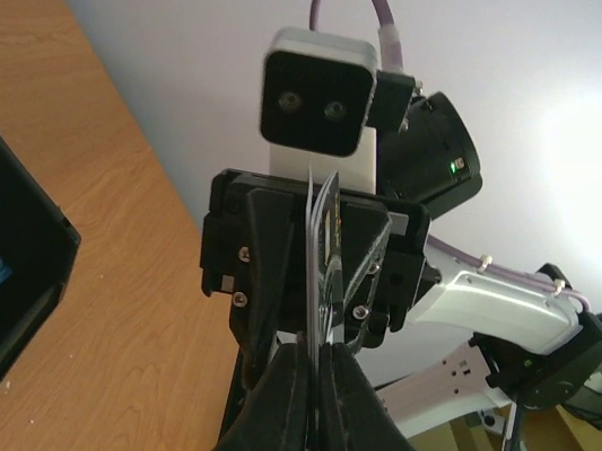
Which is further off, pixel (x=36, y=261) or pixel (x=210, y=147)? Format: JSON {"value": "pixel (x=210, y=147)"}
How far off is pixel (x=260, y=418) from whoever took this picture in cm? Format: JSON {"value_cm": 6.4}
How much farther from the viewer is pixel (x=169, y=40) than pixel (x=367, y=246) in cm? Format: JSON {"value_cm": 50.4}
